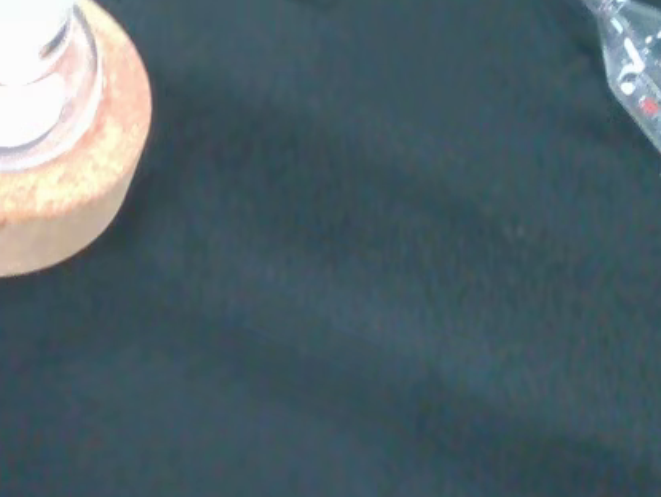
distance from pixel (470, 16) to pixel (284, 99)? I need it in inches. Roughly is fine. approx. 4 inches
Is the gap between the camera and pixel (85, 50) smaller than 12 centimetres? no
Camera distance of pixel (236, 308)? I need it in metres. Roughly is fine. approx. 0.27 metres
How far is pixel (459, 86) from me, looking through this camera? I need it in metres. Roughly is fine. approx. 0.34 metres
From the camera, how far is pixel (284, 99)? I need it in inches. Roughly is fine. approx. 12 inches
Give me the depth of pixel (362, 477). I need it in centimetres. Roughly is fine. approx. 26 centimetres
